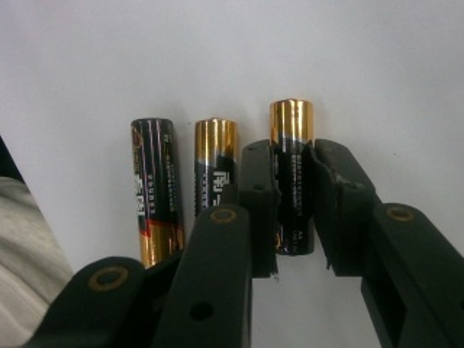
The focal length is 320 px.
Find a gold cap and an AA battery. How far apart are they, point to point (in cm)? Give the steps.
Gold cap: pixel (289, 110), depth: about 9.2 cm
AA battery: pixel (157, 184), depth: about 10.5 cm
Gap across the image: about 4.8 cm
Depth gap = 10.5 - 9.2 = 1.3 cm
Total distance = sqrt(gap across the image^2 + depth gap^2) = sqrt(4.8^2 + 1.3^2) = 5.0 cm
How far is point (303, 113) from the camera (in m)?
0.092
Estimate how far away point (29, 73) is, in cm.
12.5
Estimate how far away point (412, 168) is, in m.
0.107
